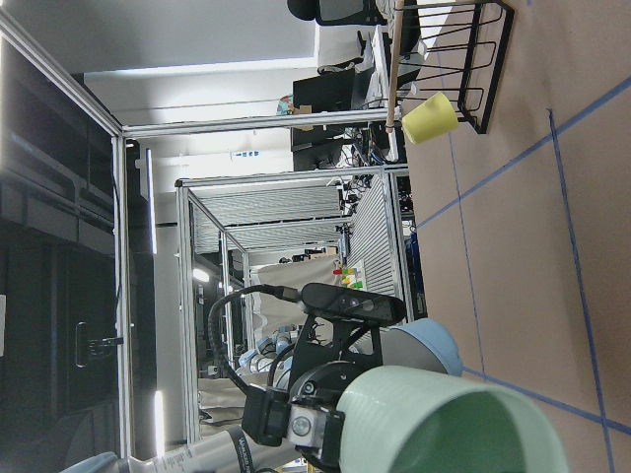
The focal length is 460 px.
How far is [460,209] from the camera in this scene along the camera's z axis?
1048 mm

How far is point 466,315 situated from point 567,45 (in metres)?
0.647

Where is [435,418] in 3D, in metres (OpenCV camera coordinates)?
(0.068, 0.106, 0.263)

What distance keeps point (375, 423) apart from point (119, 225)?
53.27 inches

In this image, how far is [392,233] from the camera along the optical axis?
2104 mm

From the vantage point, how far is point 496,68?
0.794m

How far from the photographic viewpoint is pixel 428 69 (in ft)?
3.912

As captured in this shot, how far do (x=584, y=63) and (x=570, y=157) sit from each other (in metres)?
0.121

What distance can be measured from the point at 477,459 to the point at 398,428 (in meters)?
0.089

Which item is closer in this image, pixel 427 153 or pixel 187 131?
pixel 427 153

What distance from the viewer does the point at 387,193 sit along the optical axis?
2107 millimetres

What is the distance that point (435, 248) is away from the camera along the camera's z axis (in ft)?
4.179

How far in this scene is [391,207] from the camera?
2116 mm

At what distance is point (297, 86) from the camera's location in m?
2.209

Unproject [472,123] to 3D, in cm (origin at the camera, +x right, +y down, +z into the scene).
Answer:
(31.2, -22.3, 91.3)

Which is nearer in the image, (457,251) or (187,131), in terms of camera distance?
(457,251)

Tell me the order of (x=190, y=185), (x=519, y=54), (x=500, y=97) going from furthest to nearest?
(x=190, y=185) → (x=500, y=97) → (x=519, y=54)

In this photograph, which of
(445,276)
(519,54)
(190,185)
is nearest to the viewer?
(519,54)

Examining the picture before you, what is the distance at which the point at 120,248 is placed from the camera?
1.392 meters

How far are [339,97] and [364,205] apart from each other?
0.627 m

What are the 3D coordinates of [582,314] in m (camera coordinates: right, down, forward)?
(0.368, 0.111, 0.630)

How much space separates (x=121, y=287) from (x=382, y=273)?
1.333 meters
